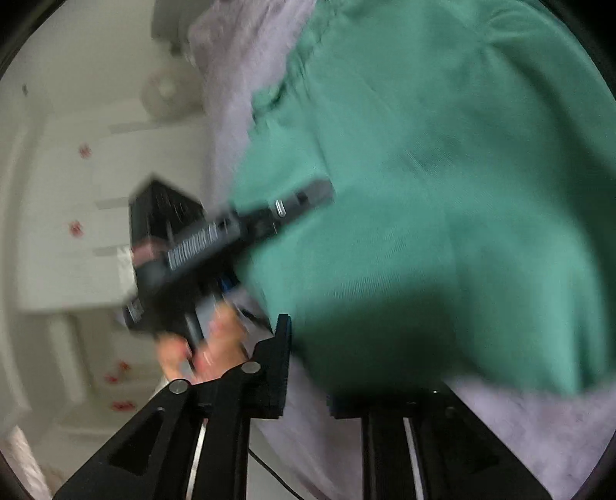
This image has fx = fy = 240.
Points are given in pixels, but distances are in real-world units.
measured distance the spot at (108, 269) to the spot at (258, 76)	178.7 cm
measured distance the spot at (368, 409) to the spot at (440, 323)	6.2 cm
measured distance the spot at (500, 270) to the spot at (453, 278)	2.5 cm
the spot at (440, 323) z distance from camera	10.2 cm
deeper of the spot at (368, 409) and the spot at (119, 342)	the spot at (119, 342)
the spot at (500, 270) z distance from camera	7.8 cm
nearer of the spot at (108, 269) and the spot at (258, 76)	the spot at (258, 76)
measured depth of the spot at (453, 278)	9.8 cm
